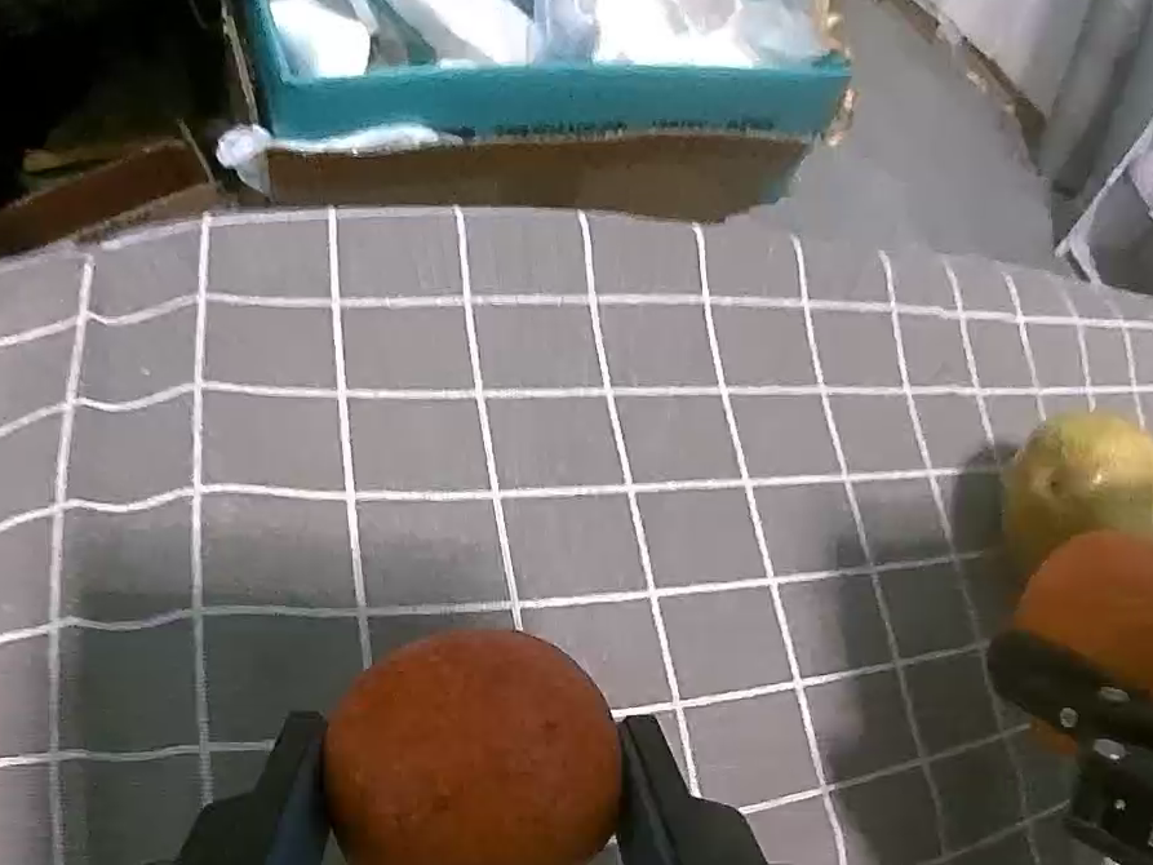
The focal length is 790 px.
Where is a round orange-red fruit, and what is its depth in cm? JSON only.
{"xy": [474, 761], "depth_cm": 9.4}
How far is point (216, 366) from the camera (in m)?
0.210
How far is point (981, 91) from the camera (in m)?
1.187
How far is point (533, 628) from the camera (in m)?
0.206
